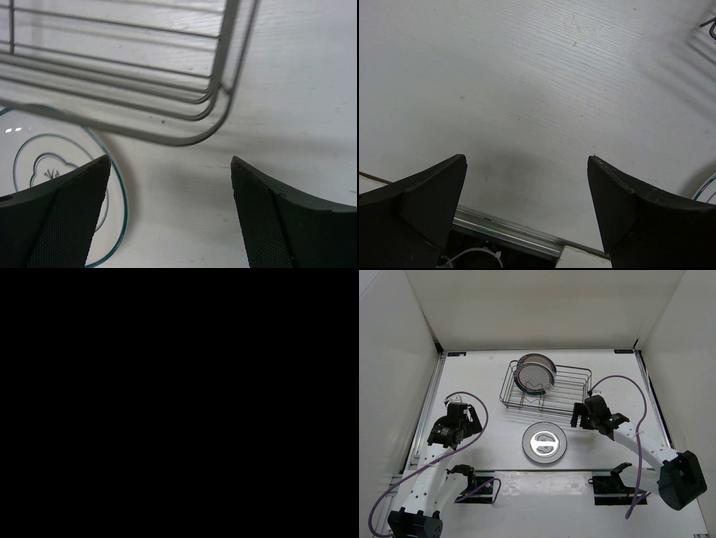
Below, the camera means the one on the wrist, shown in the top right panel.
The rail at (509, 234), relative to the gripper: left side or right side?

left

